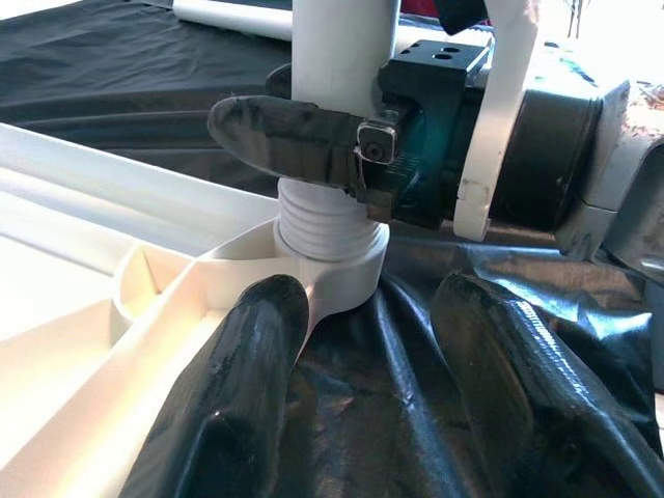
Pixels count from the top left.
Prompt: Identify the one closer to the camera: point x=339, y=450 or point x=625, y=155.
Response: point x=625, y=155

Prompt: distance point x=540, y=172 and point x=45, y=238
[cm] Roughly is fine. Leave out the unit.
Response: 19

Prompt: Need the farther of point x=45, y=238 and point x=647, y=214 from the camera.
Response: point x=45, y=238

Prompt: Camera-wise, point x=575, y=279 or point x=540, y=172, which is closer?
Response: point x=540, y=172

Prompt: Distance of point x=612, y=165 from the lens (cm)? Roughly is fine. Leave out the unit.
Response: 9

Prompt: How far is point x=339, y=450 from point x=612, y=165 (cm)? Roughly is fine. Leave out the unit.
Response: 10

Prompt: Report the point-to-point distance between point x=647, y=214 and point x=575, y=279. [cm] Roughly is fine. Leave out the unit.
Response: 9

